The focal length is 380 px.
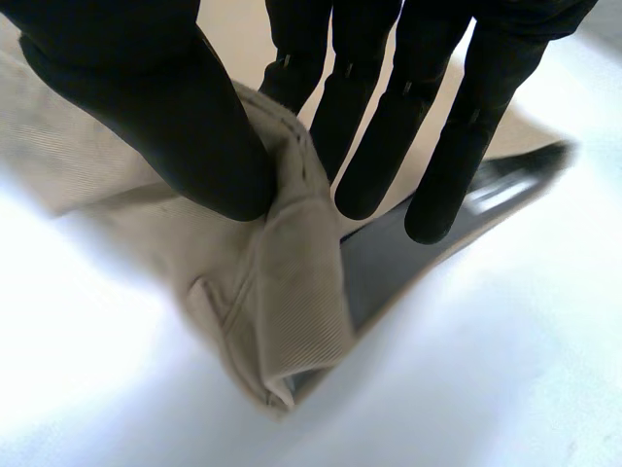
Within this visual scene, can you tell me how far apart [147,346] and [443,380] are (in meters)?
0.143

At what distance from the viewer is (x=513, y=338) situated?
20.9 cm

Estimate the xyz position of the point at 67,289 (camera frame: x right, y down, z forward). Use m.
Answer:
(-0.112, 0.027, 0.177)

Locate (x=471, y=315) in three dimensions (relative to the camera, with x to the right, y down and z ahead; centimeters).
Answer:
(9.1, 4.7, 21.2)

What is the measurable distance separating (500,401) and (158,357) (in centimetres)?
16.7

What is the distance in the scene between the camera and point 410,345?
0.642 feet

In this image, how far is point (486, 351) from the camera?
202 mm

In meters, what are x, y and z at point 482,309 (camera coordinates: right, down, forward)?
(0.099, 0.045, 0.215)

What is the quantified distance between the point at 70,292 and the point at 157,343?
0.048 metres

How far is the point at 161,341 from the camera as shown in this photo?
17.4cm

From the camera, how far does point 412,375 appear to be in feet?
0.618

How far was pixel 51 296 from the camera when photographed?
0.174m

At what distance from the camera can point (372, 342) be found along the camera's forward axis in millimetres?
193

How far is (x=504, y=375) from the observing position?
0.197 metres

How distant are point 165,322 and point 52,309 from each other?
0.165 ft

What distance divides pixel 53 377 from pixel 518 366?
0.733ft

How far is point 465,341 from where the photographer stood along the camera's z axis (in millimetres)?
203
